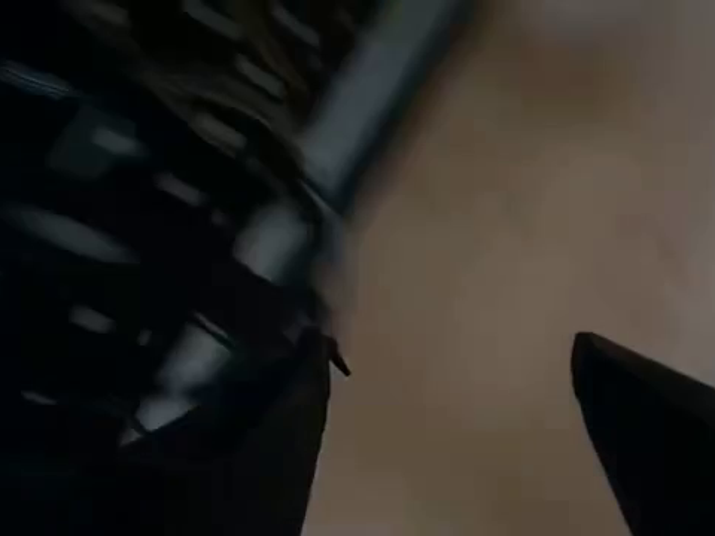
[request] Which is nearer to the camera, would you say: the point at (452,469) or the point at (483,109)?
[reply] point at (452,469)
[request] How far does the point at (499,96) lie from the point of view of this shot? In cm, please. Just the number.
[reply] 26.9
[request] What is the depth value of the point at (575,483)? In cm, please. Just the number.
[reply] 17.7
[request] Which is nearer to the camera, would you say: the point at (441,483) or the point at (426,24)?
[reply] point at (441,483)
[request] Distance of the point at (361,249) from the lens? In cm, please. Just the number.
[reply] 26.8
